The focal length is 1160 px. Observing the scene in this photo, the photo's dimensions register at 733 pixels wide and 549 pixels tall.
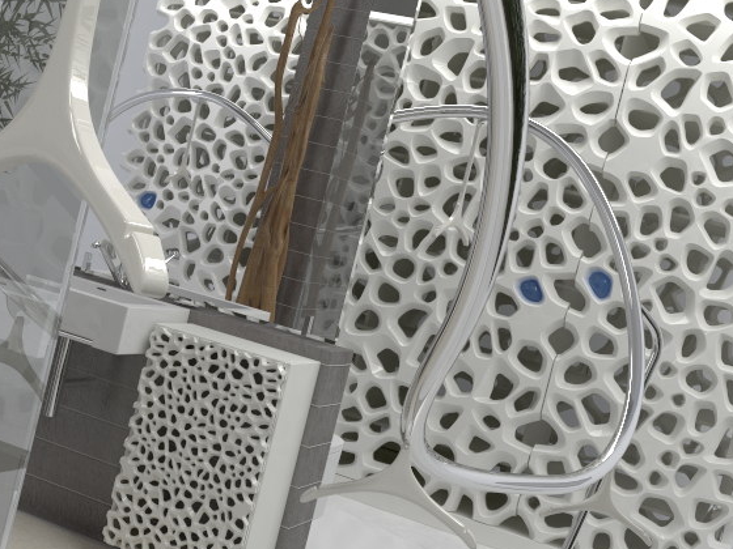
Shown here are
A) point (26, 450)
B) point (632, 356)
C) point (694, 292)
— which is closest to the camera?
point (26, 450)

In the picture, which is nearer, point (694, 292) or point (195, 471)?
point (195, 471)

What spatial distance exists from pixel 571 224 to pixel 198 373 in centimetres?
282

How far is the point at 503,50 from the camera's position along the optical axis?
1542 millimetres

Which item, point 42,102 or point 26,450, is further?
point 26,450

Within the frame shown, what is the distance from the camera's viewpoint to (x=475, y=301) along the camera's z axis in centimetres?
212

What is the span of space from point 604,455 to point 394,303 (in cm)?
239

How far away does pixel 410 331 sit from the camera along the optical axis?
679 cm

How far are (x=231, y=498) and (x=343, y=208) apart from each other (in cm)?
101

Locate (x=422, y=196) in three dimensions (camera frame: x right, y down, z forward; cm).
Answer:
(29, -41, 608)

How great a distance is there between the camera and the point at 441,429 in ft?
19.8

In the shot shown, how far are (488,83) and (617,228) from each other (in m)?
3.19

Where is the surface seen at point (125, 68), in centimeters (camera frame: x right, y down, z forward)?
(-87, -74, 412)

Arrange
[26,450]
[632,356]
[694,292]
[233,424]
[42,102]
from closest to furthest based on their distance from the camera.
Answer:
1. [42,102]
2. [26,450]
3. [233,424]
4. [632,356]
5. [694,292]

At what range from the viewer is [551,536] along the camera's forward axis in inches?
227

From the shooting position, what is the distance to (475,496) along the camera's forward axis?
591cm

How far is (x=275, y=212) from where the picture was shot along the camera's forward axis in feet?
12.8

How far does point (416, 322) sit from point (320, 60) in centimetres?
360

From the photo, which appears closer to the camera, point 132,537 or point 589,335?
point 132,537

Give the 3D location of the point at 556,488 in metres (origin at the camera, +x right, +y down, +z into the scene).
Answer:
(0.58, 0.65, 3.59)

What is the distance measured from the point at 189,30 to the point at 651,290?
274cm

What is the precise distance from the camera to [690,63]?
786 centimetres

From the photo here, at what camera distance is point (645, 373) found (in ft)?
15.0
